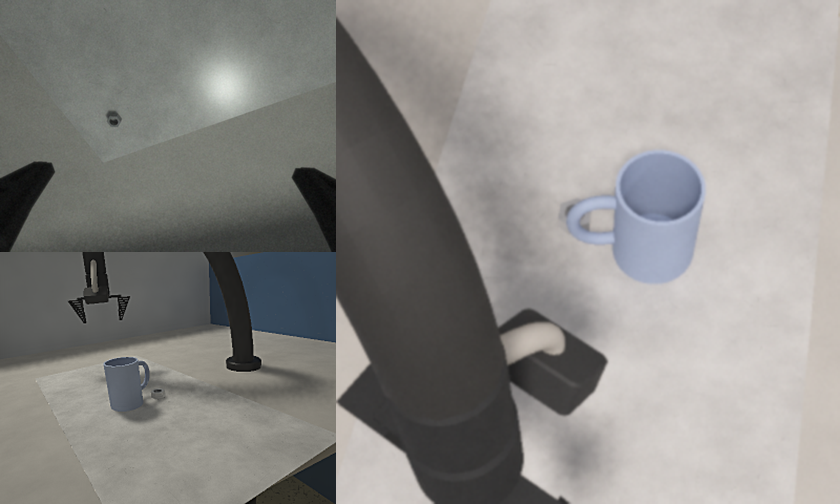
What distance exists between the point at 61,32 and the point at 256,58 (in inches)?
6.70

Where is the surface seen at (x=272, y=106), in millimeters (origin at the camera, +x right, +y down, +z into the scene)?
(106, -20, 225)

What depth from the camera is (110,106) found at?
0.226 metres

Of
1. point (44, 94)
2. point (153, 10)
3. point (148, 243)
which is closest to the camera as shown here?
point (153, 10)

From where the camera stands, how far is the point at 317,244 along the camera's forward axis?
366 mm

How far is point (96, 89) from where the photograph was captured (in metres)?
0.215

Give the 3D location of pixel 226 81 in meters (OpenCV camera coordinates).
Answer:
(0.056, -0.043, 0.210)

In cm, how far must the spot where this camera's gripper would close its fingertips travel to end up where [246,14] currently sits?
15.5

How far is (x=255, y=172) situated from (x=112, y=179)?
18.3 cm

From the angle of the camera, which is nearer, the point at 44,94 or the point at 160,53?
the point at 160,53

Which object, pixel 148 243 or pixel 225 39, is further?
pixel 148 243

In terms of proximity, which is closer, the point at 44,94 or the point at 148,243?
the point at 44,94

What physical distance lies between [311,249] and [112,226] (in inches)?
13.27

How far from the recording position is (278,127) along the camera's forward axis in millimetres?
239

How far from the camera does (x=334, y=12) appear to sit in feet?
0.580

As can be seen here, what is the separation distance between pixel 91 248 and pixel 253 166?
0.309 metres

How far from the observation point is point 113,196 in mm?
305

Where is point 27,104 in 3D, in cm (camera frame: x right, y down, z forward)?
(-14.4, -2.2, 22.7)

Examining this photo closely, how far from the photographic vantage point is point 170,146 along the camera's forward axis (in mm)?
255

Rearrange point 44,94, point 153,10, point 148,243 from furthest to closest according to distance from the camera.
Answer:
point 148,243 → point 44,94 → point 153,10

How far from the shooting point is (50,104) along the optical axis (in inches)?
8.91

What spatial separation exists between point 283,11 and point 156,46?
0.350 feet

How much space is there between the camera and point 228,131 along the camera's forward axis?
243mm

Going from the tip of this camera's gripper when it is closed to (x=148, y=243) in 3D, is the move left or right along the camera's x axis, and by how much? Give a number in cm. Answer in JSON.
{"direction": "left", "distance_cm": 3.4}

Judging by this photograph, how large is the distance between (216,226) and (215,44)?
0.902 feet

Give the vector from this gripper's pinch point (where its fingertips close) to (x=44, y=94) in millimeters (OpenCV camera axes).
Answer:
(-125, -48, 136)
